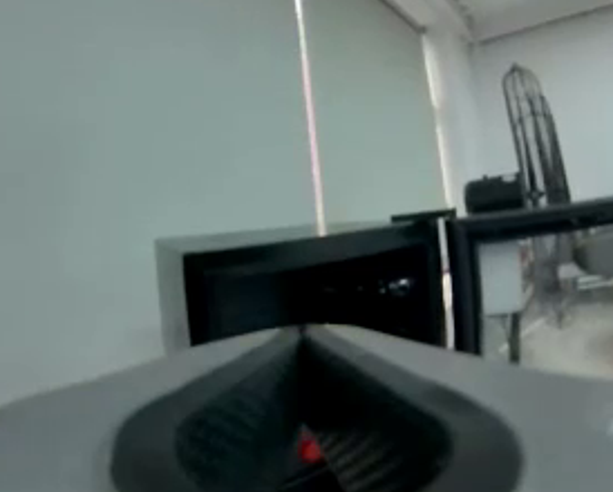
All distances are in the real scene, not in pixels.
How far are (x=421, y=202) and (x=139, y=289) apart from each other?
6.357ft

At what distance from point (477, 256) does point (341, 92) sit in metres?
1.376

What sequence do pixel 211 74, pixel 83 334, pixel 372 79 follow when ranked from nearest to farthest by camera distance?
pixel 83 334
pixel 211 74
pixel 372 79

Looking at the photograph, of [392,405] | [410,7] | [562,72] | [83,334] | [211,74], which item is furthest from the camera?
[562,72]

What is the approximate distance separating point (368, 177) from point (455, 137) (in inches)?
55.69

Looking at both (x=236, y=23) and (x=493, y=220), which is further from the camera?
(x=236, y=23)

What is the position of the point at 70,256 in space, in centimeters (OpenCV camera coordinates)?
(-59.2, 5.1, 75.7)

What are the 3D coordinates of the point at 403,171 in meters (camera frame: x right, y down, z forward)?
(0.632, -0.466, 2.104)

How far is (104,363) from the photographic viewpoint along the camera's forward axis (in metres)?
0.825

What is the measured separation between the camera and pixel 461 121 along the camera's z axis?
2678 mm

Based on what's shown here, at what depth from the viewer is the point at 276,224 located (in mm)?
1267

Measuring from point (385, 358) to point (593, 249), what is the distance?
0.556m

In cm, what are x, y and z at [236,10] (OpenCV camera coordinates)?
(-27.3, -90.9, 108.3)

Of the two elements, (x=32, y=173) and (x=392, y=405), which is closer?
(x=392, y=405)

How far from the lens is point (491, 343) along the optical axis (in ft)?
1.673

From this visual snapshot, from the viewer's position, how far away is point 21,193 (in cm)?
65.6

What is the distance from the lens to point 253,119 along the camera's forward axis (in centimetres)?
117.8

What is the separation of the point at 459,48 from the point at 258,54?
2.709 m

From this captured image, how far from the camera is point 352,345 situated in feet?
0.338

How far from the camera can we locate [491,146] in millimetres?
3200

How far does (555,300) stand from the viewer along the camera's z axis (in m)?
0.488

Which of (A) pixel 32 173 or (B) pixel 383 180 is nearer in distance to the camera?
(A) pixel 32 173

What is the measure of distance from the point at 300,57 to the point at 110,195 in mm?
1054
